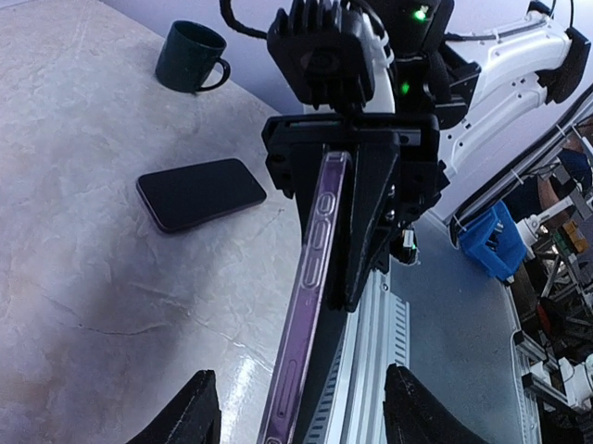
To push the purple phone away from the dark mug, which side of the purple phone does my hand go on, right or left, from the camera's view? left
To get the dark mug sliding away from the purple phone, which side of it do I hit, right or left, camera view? right
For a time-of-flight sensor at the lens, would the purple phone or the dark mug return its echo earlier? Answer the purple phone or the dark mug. the purple phone
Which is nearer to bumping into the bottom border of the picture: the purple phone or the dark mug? the purple phone
